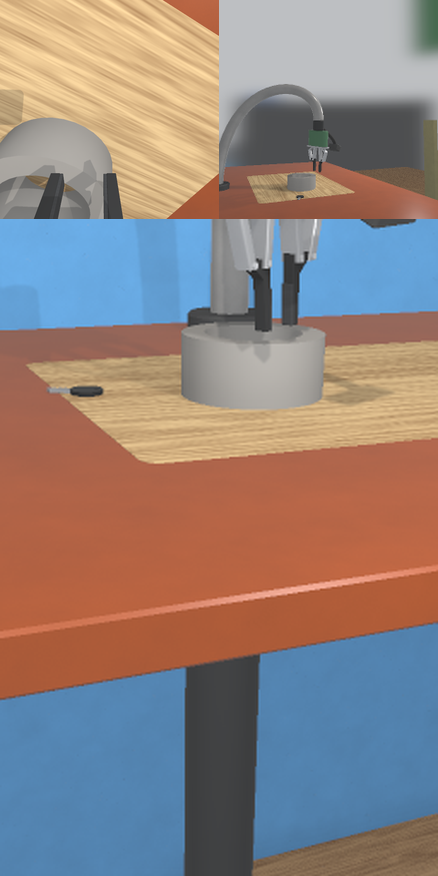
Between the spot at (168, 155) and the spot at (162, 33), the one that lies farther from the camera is the spot at (168, 155).
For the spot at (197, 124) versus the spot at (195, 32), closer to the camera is the spot at (195, 32).
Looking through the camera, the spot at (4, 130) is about 166 millimetres away.
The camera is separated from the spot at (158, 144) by 173 millimetres.
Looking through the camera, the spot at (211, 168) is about 185 millimetres away.
